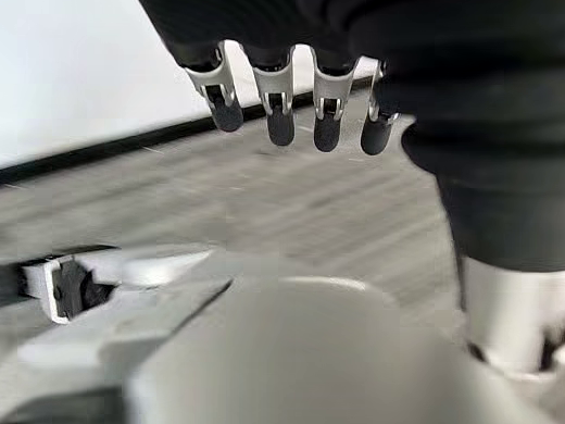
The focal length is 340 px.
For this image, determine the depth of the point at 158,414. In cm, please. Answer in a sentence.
The point at 158,414 lies at roughly 13.1cm from the camera.
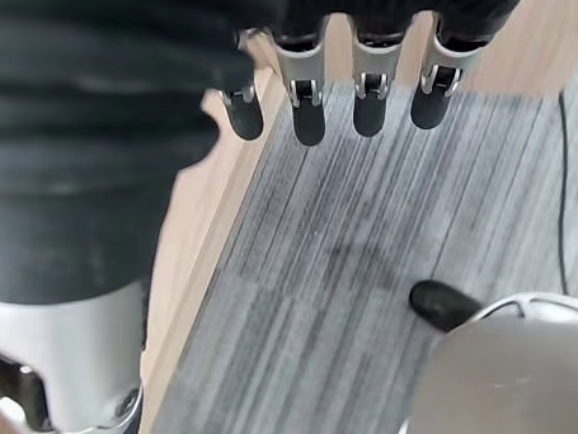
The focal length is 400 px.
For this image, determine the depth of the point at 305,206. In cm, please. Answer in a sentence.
The point at 305,206 lies at roughly 65.3cm from the camera.
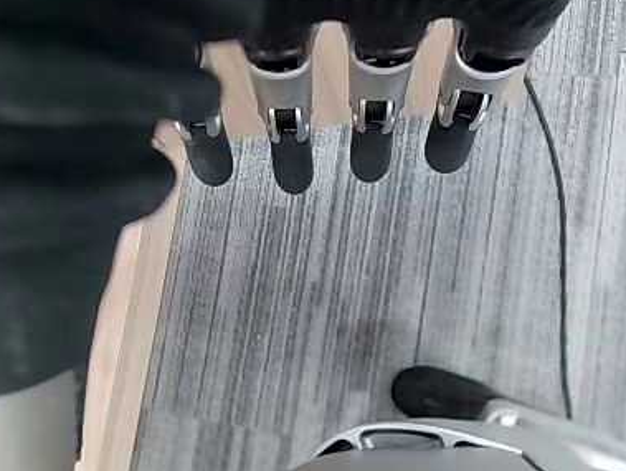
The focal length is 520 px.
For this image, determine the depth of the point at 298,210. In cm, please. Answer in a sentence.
The point at 298,210 lies at roughly 65.1cm from the camera.
